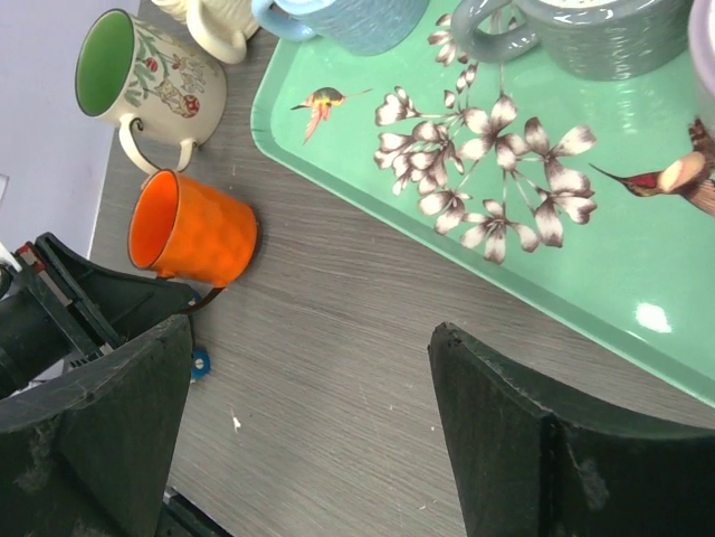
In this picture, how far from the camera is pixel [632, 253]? 28.8 cm
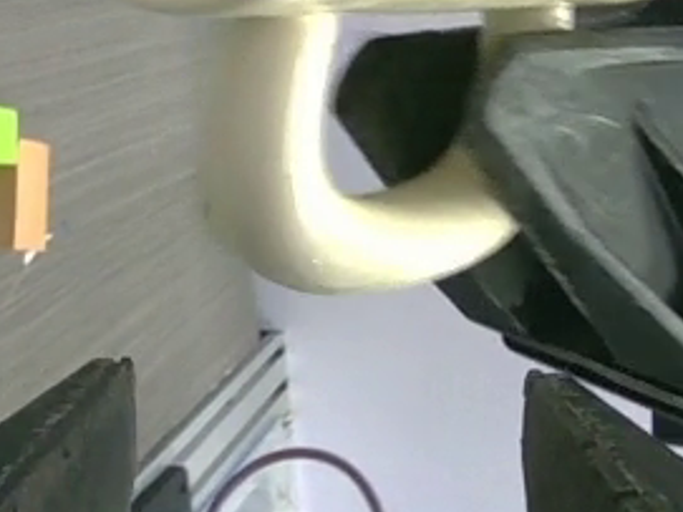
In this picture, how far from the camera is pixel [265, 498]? 85.3 cm
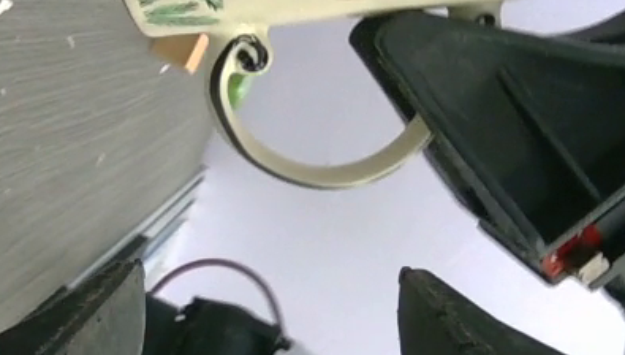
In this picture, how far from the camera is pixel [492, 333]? 10.1 cm
